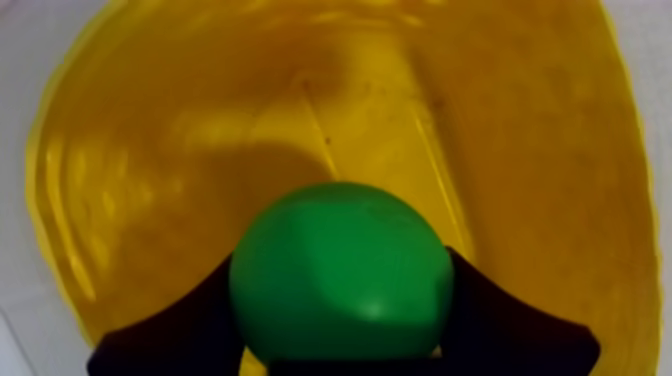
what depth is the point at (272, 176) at 18.4 cm
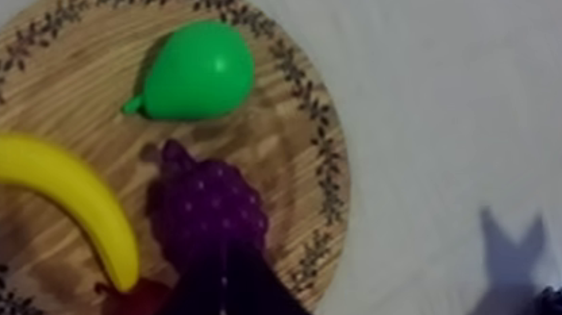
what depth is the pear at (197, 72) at 36.2 cm
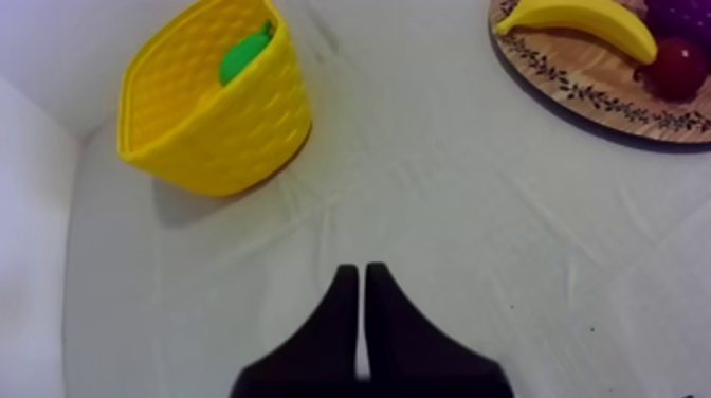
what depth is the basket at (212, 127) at 32.2 cm
